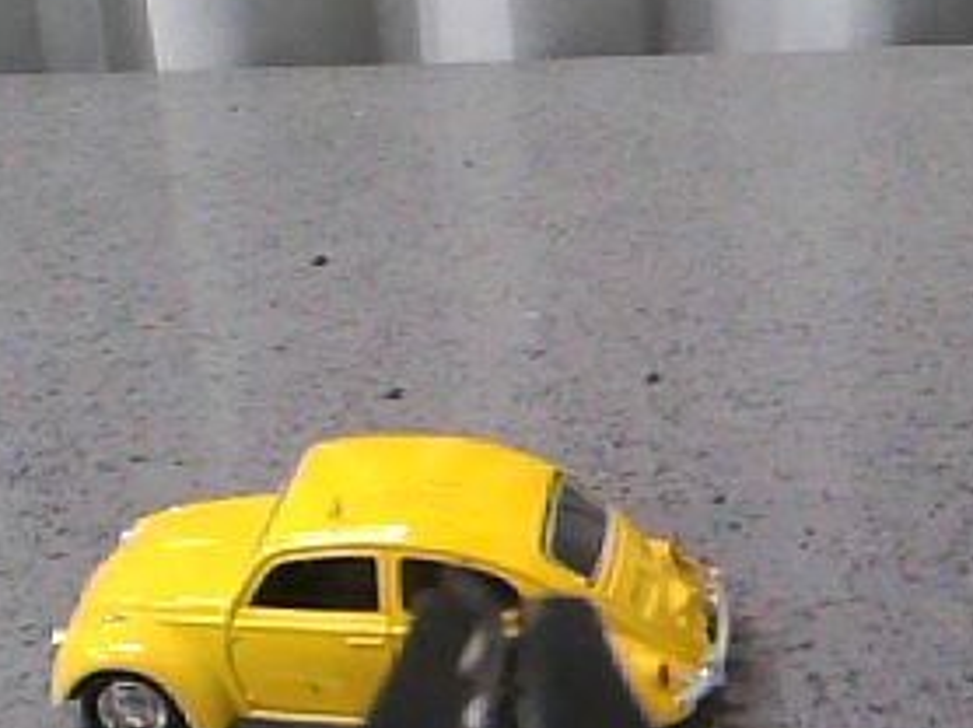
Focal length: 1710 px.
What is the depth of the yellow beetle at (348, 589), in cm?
28.5
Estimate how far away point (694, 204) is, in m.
0.506
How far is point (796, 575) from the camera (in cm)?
31.6
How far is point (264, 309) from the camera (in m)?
0.452
